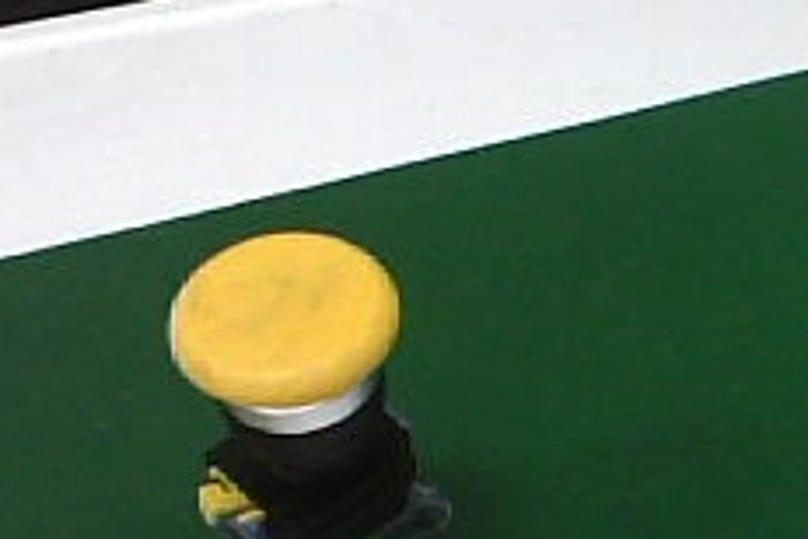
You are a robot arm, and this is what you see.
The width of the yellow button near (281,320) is 3.6 cm.
